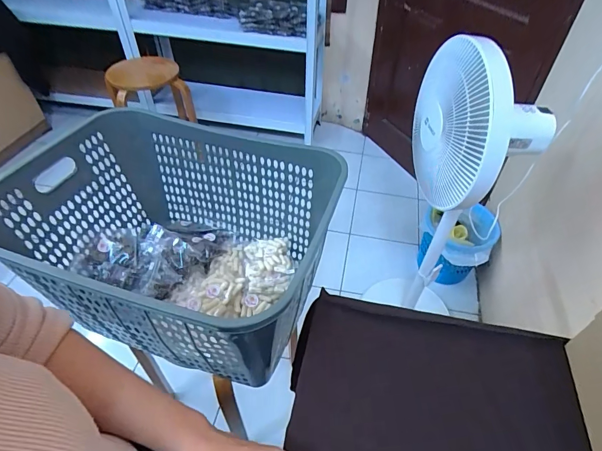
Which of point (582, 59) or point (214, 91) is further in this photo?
point (214, 91)

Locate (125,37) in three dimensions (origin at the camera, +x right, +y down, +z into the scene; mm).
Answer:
(-798, -861, 1790)

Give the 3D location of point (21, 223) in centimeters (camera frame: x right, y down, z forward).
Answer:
(-50.7, -0.4, 72.5)

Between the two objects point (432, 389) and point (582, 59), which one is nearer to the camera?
point (432, 389)

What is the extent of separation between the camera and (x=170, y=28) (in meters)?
1.768

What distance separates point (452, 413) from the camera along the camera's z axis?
443 millimetres

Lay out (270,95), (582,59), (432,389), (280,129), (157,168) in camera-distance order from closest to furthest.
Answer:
(432,389)
(157,168)
(582,59)
(280,129)
(270,95)

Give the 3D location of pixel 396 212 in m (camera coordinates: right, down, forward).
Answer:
(0.479, -0.066, 1.862)

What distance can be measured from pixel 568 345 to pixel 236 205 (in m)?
0.734

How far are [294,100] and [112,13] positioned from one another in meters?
0.990

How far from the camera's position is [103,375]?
1.154 ft

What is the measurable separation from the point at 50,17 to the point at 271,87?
1.073 m

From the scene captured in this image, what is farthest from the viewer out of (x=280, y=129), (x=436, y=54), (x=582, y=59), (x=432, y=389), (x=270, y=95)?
(x=270, y=95)

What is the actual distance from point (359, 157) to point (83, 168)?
161.0cm

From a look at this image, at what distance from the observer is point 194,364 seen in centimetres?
71.5

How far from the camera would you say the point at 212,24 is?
1.783 meters

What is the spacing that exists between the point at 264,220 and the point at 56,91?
181.4 cm

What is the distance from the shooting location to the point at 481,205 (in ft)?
4.835

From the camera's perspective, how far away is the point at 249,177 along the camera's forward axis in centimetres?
88.3

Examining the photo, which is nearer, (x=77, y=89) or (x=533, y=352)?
(x=533, y=352)

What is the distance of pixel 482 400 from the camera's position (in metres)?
0.445

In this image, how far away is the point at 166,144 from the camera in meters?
0.904

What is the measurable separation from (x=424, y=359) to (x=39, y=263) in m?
0.556
